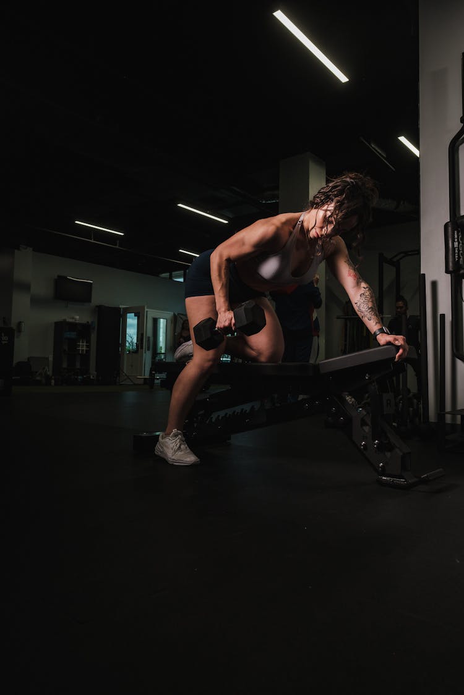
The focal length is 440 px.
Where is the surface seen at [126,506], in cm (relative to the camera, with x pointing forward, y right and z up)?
(125, -30, -45)

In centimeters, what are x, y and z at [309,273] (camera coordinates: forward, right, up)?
(174, 30, 29)

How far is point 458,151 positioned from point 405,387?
1.48 m

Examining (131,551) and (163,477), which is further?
(163,477)

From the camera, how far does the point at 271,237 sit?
1528 mm

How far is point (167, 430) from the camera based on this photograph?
1.90 meters

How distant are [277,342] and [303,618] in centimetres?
132

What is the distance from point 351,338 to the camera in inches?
273

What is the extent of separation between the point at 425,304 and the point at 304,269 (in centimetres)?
128

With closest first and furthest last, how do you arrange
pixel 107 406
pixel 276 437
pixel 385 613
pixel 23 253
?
pixel 385 613 → pixel 276 437 → pixel 107 406 → pixel 23 253

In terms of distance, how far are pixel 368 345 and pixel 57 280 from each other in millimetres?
7048

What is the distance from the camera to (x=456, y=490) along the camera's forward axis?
1499 millimetres

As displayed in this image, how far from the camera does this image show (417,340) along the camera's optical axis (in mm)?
3277

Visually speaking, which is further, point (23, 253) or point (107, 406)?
point (23, 253)

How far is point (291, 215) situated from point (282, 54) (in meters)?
2.92

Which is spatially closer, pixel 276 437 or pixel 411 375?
pixel 276 437

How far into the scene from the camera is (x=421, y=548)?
3.19 ft

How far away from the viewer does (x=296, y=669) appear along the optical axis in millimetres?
556

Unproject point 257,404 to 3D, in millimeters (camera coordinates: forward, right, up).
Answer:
(4359, 246, -564)

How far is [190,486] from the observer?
1481 millimetres

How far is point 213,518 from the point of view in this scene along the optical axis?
115 centimetres

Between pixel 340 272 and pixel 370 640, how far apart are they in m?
1.41

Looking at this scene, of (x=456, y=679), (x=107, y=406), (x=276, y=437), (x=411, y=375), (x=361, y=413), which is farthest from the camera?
(x=411, y=375)
